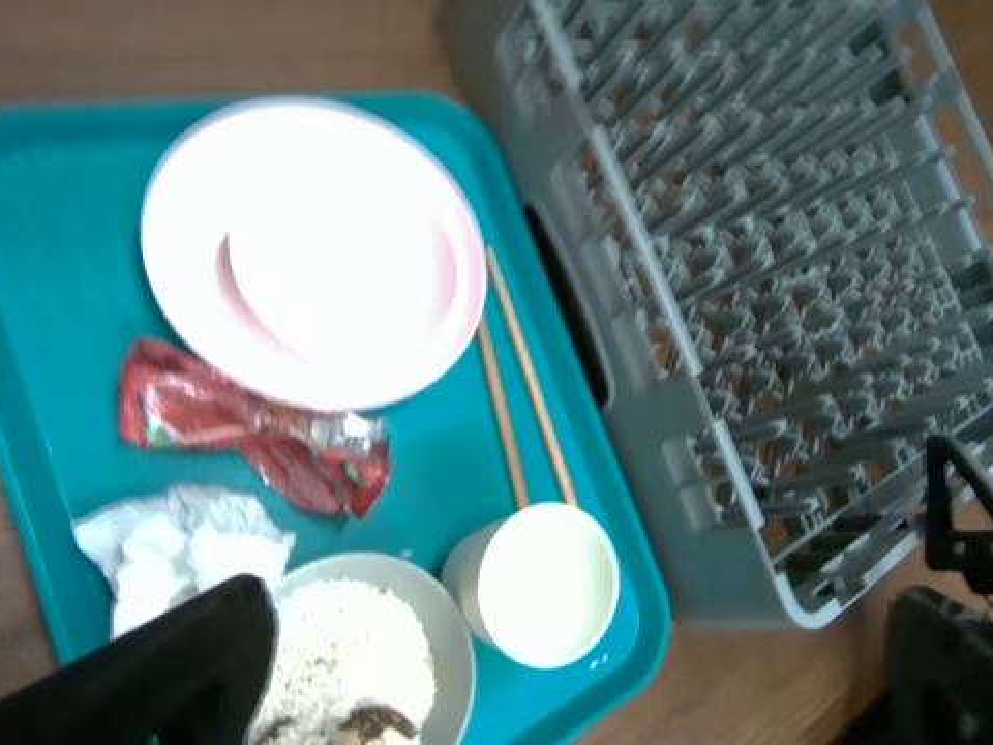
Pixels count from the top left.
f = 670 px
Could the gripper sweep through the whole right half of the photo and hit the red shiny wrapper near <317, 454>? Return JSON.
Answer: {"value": "no"}
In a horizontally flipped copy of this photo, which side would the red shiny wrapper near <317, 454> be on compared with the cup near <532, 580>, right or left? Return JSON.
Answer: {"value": "right"}
